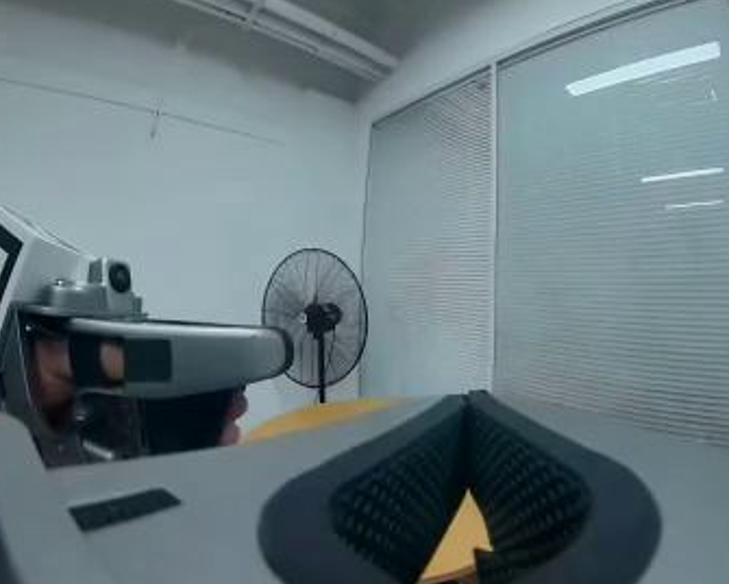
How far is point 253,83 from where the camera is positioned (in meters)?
1.92

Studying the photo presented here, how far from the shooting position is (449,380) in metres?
1.54

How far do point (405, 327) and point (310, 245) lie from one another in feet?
2.75

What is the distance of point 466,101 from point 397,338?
4.348 ft

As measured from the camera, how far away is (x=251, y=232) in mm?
1998

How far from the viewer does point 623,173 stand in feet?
2.66

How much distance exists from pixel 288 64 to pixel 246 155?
741mm

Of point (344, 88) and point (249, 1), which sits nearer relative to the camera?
point (249, 1)

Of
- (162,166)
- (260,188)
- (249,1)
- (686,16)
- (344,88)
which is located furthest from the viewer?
(344,88)

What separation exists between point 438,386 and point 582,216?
1.05 meters

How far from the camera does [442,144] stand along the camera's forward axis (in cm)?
153.3

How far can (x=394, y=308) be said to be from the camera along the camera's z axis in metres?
1.88

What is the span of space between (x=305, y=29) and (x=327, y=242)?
1.33 metres

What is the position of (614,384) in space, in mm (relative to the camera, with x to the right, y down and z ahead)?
(805, 349, 894)

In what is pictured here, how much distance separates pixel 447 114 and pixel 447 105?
0.05 metres

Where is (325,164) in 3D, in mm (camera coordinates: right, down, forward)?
(-295, -854, 2198)

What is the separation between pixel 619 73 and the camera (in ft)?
2.51

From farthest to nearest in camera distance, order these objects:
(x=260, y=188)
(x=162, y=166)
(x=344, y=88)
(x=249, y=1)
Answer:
1. (x=344, y=88)
2. (x=260, y=188)
3. (x=162, y=166)
4. (x=249, y=1)

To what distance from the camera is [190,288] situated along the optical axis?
184.9 cm

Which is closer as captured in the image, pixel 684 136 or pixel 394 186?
pixel 684 136

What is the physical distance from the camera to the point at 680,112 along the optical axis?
61.6 centimetres

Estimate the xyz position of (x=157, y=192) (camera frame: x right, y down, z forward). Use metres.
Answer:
(-1.159, -0.491, 1.732)

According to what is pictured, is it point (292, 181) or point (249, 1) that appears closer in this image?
point (249, 1)
